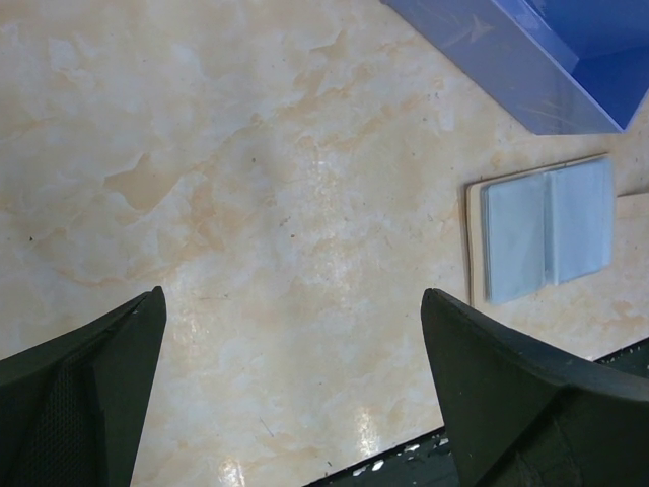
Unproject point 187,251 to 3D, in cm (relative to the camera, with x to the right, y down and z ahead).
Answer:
(-8.6, 0.5, 26.8)

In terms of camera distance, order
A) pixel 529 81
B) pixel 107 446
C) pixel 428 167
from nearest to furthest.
pixel 107 446 → pixel 529 81 → pixel 428 167

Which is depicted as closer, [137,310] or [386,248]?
[137,310]

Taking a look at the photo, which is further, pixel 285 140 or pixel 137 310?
pixel 285 140

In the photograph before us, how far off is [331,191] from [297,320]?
0.092 meters

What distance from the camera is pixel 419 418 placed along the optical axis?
1.191ft

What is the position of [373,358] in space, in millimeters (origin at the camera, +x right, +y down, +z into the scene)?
(37, 87, 335)

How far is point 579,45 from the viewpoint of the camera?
0.333 meters

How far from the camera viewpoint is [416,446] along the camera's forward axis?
14.39 inches

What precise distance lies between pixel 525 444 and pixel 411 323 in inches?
10.26

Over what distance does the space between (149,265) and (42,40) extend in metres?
0.135

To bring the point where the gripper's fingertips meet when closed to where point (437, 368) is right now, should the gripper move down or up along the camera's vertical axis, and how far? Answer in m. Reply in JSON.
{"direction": "down", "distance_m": 0.019}

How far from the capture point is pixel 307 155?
0.289 metres

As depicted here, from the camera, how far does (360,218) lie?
1.023ft

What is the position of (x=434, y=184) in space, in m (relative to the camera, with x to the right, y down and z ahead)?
(0.081, -0.044, 0.331)

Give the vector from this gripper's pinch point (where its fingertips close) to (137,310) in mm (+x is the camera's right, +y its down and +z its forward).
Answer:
(-41, 0, -29)

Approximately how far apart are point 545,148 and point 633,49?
0.084 m

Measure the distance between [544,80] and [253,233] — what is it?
0.207m

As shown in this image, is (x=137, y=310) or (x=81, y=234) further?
(x=81, y=234)

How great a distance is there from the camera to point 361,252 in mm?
316

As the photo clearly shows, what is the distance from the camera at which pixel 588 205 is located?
383 millimetres

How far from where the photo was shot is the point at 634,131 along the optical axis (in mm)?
404

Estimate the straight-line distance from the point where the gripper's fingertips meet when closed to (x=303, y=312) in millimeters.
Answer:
160

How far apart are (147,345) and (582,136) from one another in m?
0.389

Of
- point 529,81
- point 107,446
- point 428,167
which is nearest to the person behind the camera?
point 107,446

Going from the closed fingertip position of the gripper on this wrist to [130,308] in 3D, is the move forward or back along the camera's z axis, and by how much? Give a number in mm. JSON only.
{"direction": "back", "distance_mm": 30}

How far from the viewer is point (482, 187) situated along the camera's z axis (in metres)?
0.339
